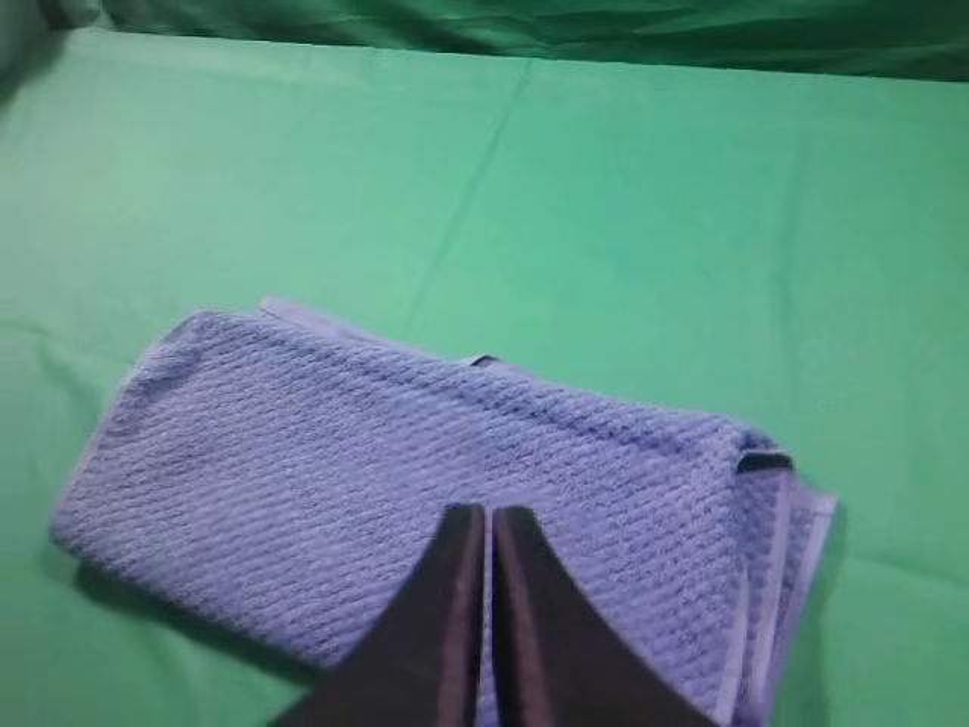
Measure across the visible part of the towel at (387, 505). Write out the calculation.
True size ≈ 41.6 cm
Opposite edges: (98, 430), (800, 612)
Apparent size = sqrt((800 - 98)^2 + (612 - 430)^2) = 725 px
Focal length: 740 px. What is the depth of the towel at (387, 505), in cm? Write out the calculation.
Distance from the camera = focal length * true size / apparent size = 740 * 41.6 / 725 = 42.5 cm
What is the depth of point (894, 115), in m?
0.518
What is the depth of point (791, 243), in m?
0.481
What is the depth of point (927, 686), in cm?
33.9
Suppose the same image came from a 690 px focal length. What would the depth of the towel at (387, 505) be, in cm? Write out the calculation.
Distance from the camera = focal length * true size / apparent size = 690 * 41.6 / 725 = 39.6 cm
